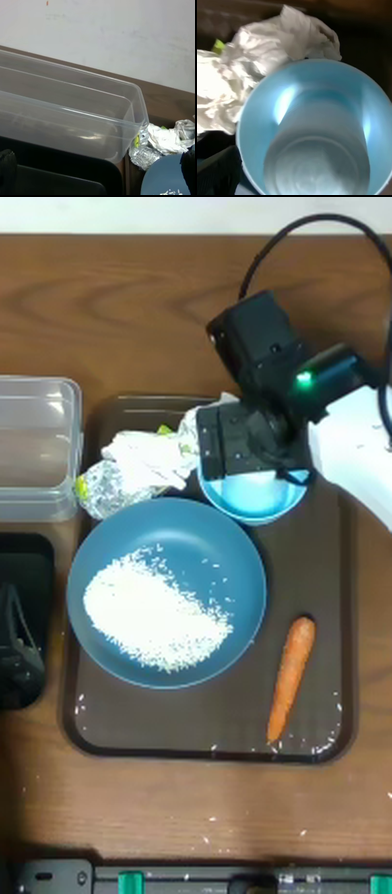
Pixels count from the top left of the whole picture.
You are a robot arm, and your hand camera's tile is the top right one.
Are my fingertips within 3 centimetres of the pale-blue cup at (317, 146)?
Yep.
